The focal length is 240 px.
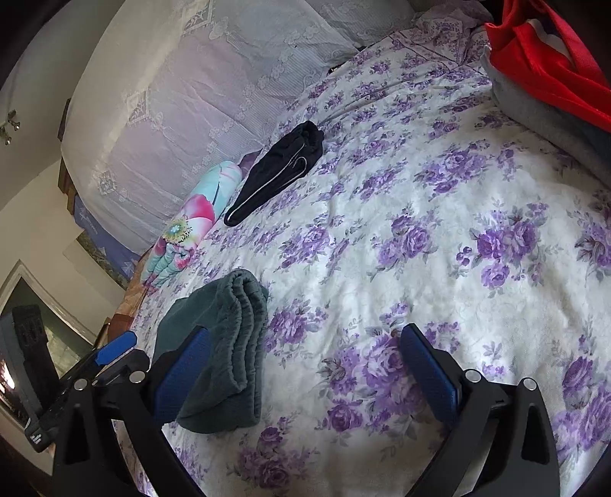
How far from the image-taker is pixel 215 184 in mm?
701

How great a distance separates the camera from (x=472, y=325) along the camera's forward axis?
0.285ft

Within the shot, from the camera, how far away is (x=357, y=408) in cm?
10.0

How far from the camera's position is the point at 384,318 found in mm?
128

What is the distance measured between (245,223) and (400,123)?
34.0 centimetres

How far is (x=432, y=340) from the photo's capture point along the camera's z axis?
0.10 m

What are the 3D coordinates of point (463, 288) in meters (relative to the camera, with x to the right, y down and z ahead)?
(0.081, 0.014, 0.102)

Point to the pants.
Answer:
(222, 344)

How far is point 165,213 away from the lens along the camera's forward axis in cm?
98.3

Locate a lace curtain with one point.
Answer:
(183, 96)

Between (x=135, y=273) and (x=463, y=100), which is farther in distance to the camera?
(x=135, y=273)

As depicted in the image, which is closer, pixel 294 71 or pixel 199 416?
pixel 199 416

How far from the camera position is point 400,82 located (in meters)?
0.38

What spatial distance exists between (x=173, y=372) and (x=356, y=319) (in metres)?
0.11

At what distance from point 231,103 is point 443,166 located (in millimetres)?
749

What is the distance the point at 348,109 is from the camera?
0.47 meters

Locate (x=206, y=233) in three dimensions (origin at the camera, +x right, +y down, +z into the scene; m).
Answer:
(-0.282, -0.078, 0.614)

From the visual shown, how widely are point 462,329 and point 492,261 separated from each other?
0.04 meters

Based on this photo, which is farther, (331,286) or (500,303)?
(331,286)
